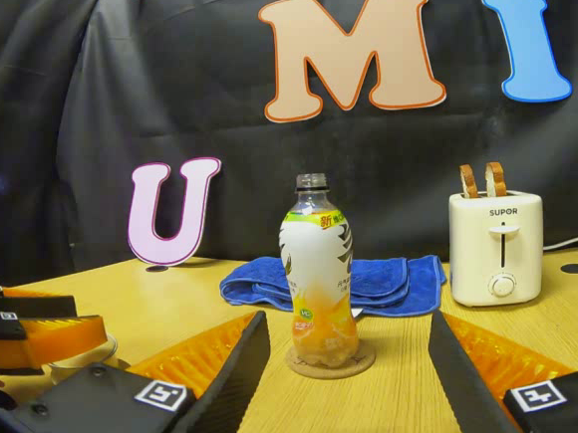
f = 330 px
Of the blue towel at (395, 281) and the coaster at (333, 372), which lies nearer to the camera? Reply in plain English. From the camera's viewpoint, the closer of the blue towel at (395, 281) and the coaster at (333, 372) is the coaster.
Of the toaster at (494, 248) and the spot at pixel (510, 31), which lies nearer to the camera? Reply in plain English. From the camera's viewpoint, the closer of the toaster at (494, 248) and the spot at pixel (510, 31) is the toaster at (494, 248).
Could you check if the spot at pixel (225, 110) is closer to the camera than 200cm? Yep.
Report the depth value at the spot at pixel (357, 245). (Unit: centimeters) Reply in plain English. In this image, the depth of the spot at pixel (357, 245) is roughly 67.5cm.
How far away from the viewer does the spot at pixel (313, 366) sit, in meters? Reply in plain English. The z-distance from the camera to the spot at pixel (313, 366) is 0.310m.
